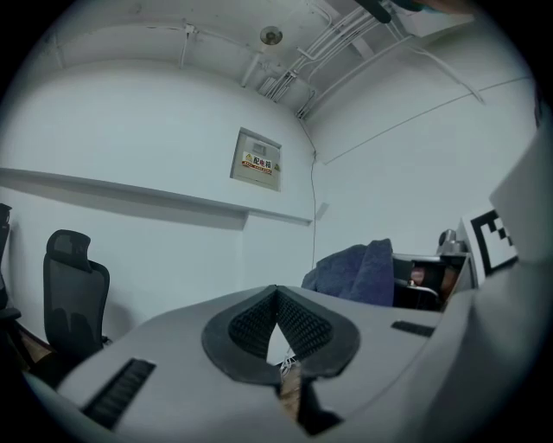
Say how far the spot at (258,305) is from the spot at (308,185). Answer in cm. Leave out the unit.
144

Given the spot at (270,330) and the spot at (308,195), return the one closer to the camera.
spot at (270,330)

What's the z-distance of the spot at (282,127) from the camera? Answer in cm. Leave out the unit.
140

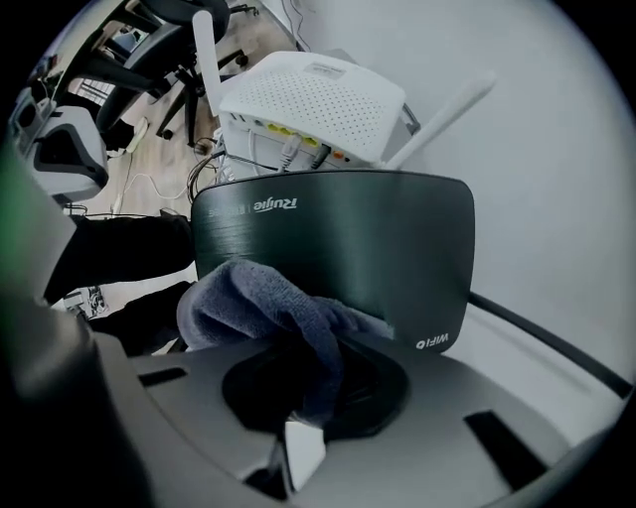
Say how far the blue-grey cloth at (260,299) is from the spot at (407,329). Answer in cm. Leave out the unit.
12

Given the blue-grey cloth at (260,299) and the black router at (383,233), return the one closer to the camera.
blue-grey cloth

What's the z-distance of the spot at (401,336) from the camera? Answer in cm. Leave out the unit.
11

